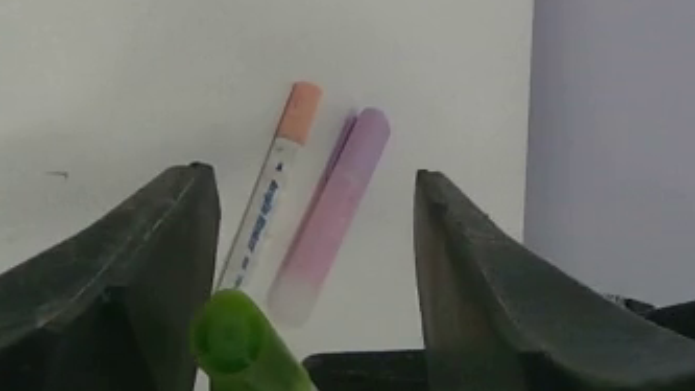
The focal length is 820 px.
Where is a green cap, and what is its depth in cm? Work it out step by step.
Pixel: (259, 379)
Opposite edges: (209, 390), (278, 339)
Size in the image = √((278 - 209)² + (390 - 339)²) = 86 px
Real size ≈ 1.2 cm
Distance = focal length × real size / size in the image = 820 × 1.2 / 86 = 11.4 cm
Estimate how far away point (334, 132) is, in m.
0.414
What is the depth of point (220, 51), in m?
0.320
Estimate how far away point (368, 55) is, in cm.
44.2
